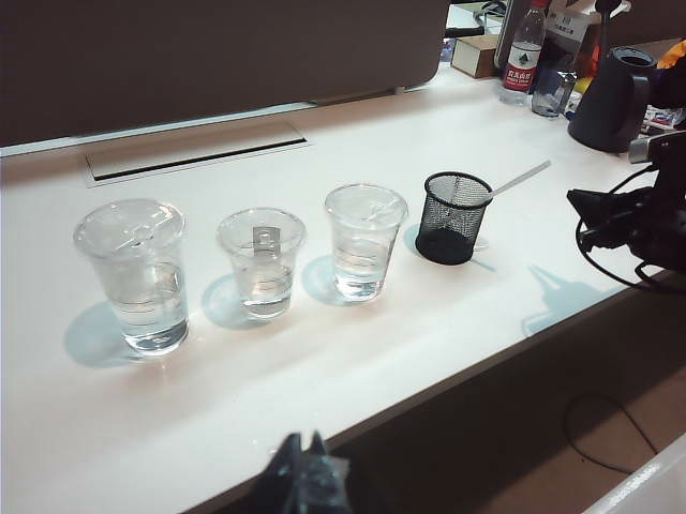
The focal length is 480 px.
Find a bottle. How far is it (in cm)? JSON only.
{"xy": [527, 42], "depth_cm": 108.3}
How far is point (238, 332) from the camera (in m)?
0.557
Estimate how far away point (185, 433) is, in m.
0.458
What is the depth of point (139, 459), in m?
0.435
